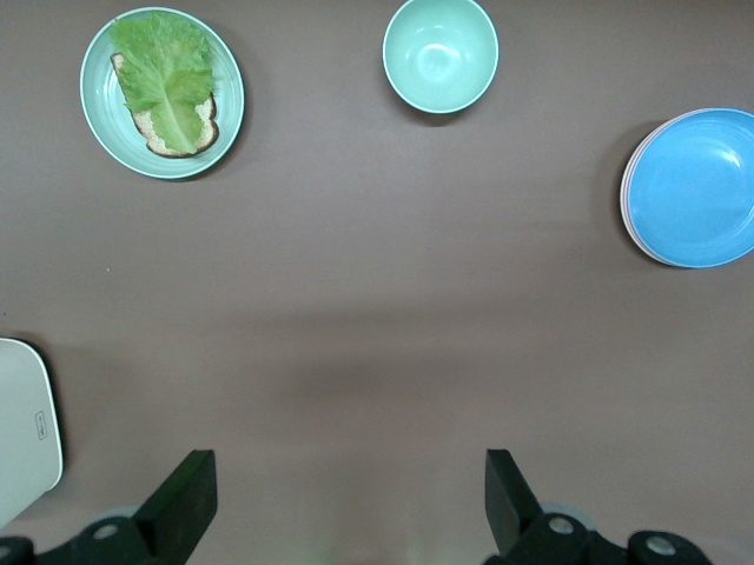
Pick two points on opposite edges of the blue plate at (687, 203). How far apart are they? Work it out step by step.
Physical span: about 19.5 cm
Edges: (688, 113), (688, 266)
Span in the image = 266 - 113 = 153 px
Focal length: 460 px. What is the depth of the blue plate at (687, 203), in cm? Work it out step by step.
Distance = focal length * physical span / span in the image = 460 * 19.5 / 153 = 58.6 cm
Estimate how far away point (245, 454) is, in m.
0.663
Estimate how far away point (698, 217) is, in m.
0.602
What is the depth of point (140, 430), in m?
0.655
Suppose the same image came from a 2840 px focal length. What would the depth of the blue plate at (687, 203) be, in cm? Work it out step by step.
Distance = focal length * physical span / span in the image = 2840 * 19.5 / 153 = 362.0 cm
